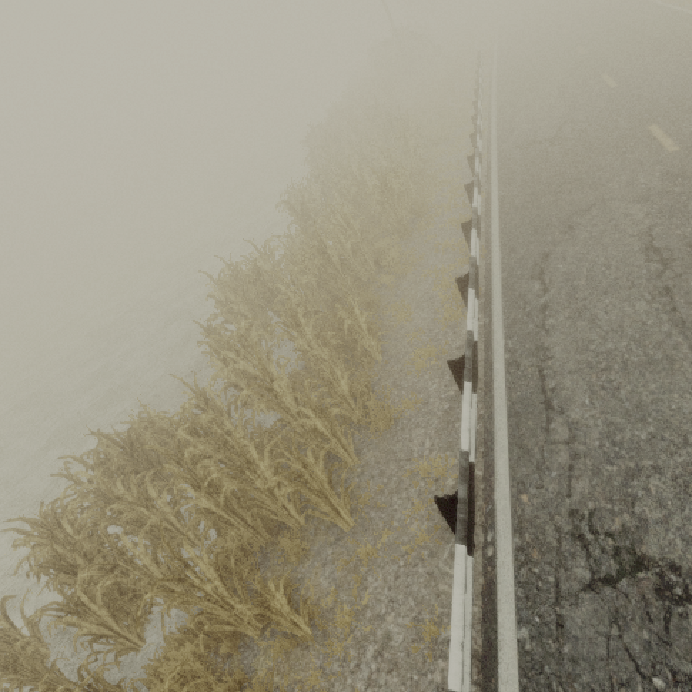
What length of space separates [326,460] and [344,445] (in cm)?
71

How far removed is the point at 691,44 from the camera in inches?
502

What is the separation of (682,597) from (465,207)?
9832 millimetres

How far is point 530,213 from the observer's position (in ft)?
31.2

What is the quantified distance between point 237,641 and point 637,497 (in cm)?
461

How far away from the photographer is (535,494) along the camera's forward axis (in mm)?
4933

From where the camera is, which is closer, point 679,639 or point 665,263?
point 679,639

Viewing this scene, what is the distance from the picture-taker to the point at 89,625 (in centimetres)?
585

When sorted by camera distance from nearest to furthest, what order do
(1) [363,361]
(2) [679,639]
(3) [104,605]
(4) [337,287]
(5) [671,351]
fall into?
(2) [679,639]
(5) [671,351]
(3) [104,605]
(1) [363,361]
(4) [337,287]

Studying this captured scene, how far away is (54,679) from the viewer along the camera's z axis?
6.36 metres

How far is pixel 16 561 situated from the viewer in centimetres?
945

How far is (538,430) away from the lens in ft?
18.0

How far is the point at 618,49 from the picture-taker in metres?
15.5

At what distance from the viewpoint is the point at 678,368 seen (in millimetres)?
5128

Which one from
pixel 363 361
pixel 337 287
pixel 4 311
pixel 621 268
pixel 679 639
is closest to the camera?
pixel 679 639

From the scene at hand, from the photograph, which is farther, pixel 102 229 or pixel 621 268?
pixel 102 229

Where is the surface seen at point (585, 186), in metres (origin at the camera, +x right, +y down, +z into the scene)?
(5.07, -3.39, 9.20)

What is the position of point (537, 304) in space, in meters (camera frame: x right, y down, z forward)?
(3.09, -0.68, 7.19)

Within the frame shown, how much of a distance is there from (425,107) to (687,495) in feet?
73.8

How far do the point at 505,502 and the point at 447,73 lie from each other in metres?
29.4

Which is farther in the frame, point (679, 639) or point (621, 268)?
point (621, 268)

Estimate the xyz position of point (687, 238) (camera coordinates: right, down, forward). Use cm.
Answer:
(519, -164, 661)
